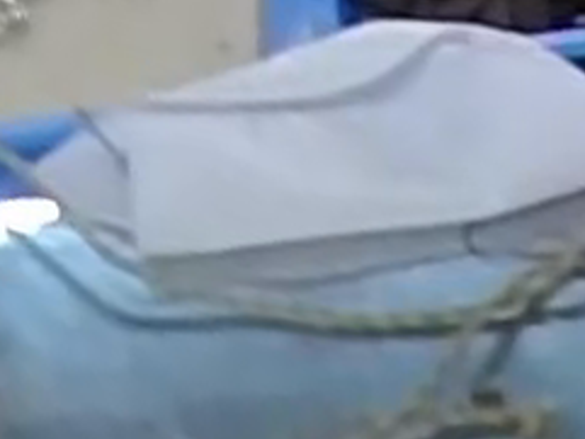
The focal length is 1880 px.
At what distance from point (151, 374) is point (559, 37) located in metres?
0.152

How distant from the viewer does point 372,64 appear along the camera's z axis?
483 mm

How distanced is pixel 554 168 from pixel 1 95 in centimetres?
19.2

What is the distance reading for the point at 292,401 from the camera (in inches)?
16.21

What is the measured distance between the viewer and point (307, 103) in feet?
1.583

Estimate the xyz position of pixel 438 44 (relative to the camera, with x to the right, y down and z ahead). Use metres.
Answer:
(0.037, -0.045, 0.480)

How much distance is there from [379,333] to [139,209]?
0.074 metres

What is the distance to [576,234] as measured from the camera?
1.500 feet

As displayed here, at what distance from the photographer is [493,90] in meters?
0.472

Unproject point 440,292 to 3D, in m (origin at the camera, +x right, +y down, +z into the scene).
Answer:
(0.035, 0.017, 0.439)

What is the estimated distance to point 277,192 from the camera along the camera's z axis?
0.462 m

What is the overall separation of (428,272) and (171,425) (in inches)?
2.92

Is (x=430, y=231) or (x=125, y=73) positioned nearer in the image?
(x=430, y=231)

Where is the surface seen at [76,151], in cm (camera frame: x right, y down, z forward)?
(-5.4, -1.7, 48.1)

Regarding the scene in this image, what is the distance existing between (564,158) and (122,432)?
129 millimetres

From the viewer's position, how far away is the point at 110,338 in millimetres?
438

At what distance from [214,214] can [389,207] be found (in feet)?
0.139

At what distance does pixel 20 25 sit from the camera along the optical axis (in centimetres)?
59.2

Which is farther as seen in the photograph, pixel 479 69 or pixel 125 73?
pixel 125 73

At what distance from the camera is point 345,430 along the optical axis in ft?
1.302
